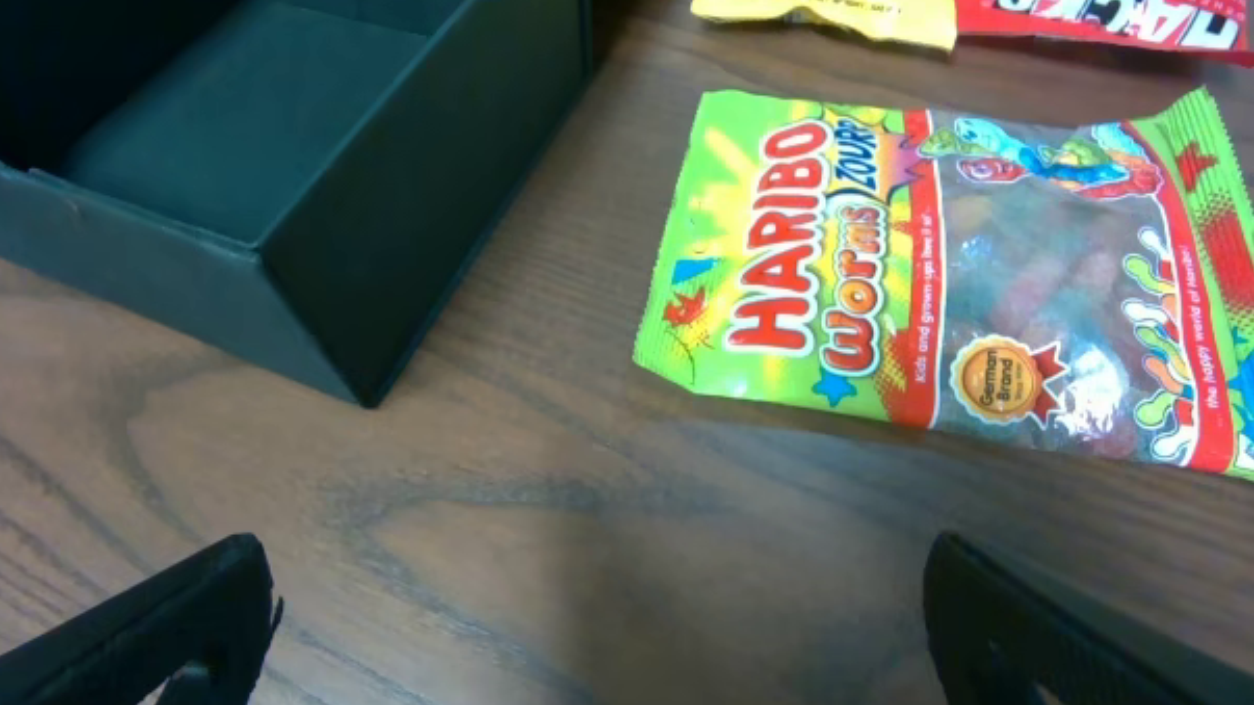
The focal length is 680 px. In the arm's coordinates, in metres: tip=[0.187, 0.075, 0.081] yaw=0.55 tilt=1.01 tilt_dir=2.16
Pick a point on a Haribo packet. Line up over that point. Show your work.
Haribo packet: pixel (947, 271)
Where the gripper would land: (610, 676)
Error right in the picture ≈ 0.107 m
Error up in the picture ≈ 0.110 m
Picture right, in the arm's axes = (cos(yaw), sin(yaw)) = (cos(0.55), sin(0.55)) = (0.853, 0.523)
Picture up, in the arm's axes = (-sin(yaw), cos(yaw)) = (-0.523, 0.853)
Move = error right × picture right + error up × picture up = 0.107 × (0.853, 0.523) + 0.110 × (-0.523, 0.853) = (0.034, 0.150) m
New position = tip + move = (0.187, 0.075) + (0.034, 0.150) = (0.221, 0.225) m
Distance to move = √(0.034² + 0.150²) = 0.154 m
Lined up already (within 0.02 m)? 0.154 ≥ 0.02, so no
